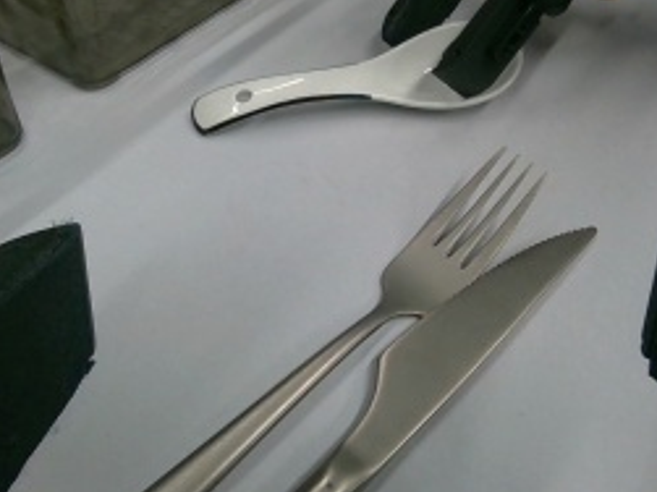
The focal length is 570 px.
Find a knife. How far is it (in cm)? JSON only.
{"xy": [438, 354], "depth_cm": 16.0}
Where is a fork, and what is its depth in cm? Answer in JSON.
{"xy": [448, 252], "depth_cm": 18.6}
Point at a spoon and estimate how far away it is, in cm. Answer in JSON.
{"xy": [391, 79], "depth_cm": 23.1}
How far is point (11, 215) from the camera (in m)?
0.183
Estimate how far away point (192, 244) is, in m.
0.181
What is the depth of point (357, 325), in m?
0.163
